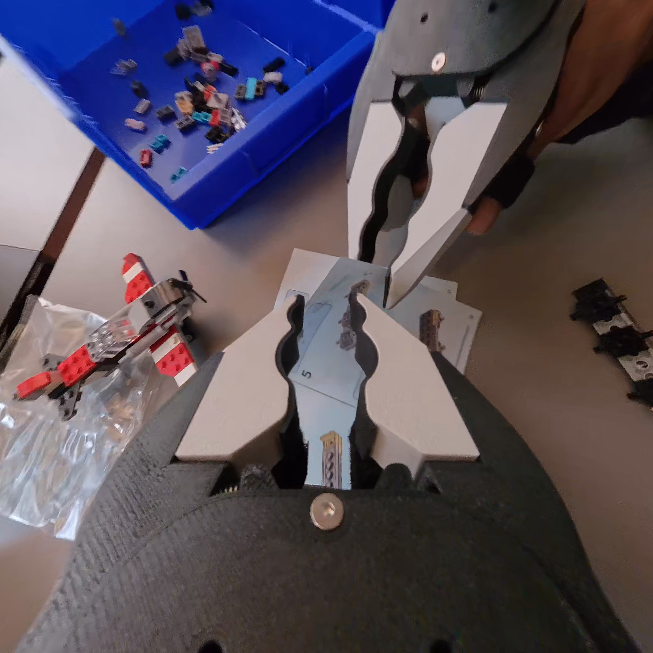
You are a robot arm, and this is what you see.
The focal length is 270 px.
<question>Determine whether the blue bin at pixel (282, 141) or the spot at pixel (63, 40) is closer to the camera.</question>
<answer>The blue bin at pixel (282, 141)</answer>
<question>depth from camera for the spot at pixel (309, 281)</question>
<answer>20.9 centimetres</answer>
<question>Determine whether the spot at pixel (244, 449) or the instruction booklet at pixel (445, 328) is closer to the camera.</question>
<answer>The spot at pixel (244, 449)</answer>
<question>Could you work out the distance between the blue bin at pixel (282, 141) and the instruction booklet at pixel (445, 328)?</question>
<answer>18.1 centimetres</answer>
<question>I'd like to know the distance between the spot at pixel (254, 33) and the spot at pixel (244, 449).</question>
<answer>40.0 centimetres</answer>
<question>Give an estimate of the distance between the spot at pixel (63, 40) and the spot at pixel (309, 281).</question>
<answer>35.7 centimetres</answer>
